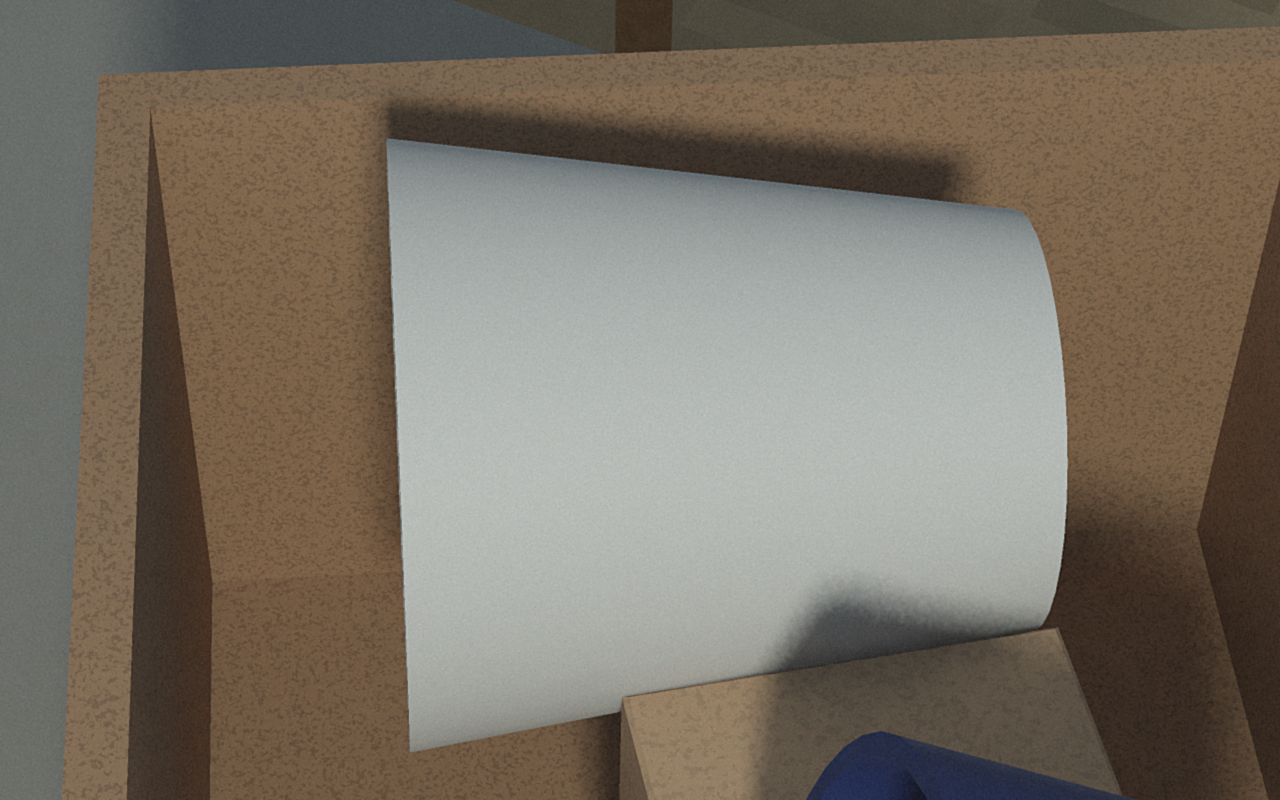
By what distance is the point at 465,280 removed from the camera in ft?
1.353

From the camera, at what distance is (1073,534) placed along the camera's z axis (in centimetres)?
57.8

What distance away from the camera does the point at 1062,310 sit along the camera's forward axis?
53.3cm

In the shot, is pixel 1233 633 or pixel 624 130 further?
pixel 1233 633

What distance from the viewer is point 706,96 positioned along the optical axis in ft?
1.605

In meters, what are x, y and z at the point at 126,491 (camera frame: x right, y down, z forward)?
(-0.071, 0.013, 0.428)

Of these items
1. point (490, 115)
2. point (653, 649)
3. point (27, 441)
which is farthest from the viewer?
point (27, 441)

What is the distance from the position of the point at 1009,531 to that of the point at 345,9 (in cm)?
29.8

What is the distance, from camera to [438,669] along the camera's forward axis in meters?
0.417

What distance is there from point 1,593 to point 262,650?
52 millimetres

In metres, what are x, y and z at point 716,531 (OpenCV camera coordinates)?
(0.010, 0.018, 0.416)

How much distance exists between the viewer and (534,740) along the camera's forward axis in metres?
0.545

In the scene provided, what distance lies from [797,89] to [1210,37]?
68mm

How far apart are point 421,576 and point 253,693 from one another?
15.1 centimetres

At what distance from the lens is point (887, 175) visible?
0.505 m

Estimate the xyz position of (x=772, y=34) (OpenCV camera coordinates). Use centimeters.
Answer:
(7.3, -20.0, 169.5)

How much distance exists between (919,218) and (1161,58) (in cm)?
7.6

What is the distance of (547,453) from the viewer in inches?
16.08

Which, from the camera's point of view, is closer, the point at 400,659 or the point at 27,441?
the point at 400,659

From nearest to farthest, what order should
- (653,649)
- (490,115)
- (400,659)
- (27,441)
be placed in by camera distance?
(653,649) < (490,115) < (400,659) < (27,441)

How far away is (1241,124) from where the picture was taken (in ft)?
1.652

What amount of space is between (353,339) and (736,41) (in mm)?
1186

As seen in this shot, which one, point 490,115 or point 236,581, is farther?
point 236,581
